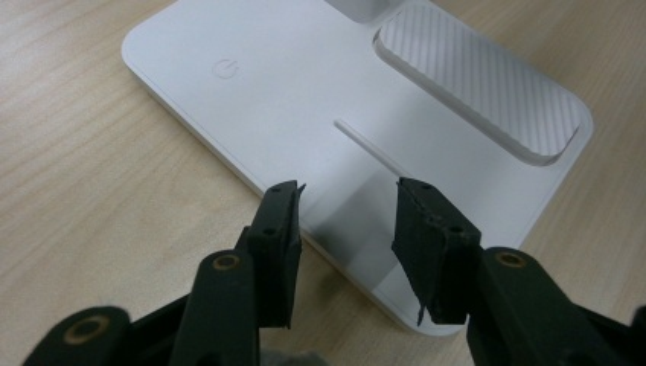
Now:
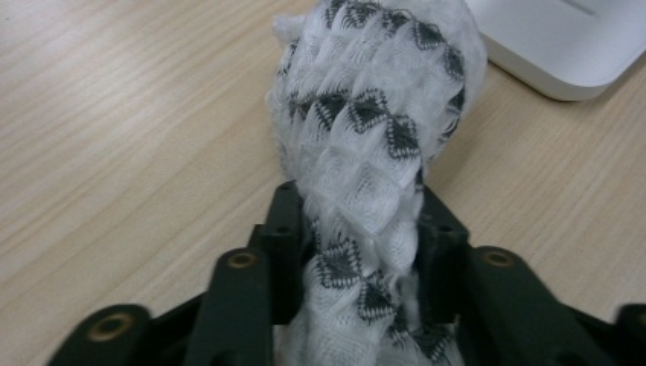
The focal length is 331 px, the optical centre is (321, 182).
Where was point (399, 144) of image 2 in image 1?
moved
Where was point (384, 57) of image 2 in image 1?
out of view
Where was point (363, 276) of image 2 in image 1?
out of view
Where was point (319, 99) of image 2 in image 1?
out of view
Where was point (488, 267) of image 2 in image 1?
on the gripper
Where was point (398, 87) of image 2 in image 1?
out of view
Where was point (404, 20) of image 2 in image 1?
out of view
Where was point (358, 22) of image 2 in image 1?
out of view
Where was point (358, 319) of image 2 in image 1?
out of view
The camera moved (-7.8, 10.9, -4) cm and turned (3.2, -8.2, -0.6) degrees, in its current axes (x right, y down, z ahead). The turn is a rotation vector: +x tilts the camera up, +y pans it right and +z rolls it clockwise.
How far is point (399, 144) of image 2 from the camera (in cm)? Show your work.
Same point in image 1: it moved, so can't triangulate
Depth by eye ≈ 7.5 cm
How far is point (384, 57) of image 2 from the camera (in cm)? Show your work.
Same point in image 1: out of view, so can't triangulate
Depth by eye ≈ 8.0 cm
